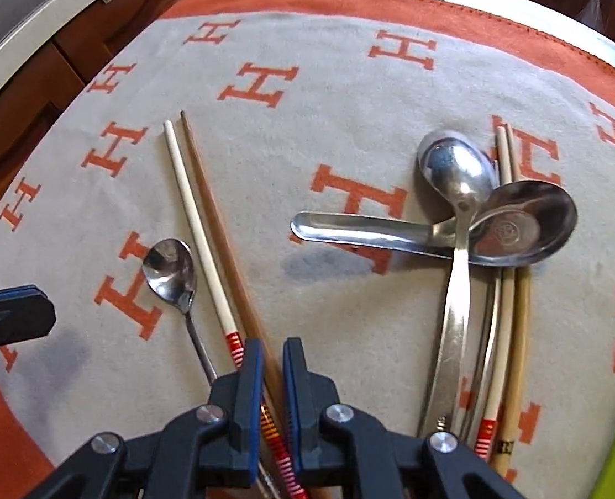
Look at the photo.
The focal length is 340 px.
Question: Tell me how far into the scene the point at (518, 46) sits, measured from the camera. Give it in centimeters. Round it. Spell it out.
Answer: twenty centimetres

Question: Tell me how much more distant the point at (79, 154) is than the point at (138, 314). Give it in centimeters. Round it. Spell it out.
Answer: six centimetres

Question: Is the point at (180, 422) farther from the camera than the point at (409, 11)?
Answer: no

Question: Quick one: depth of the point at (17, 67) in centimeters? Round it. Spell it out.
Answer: twenty-two centimetres

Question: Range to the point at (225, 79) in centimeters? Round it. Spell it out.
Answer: twenty-two centimetres

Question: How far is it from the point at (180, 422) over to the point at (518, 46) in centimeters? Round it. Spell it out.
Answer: thirty-two centimetres

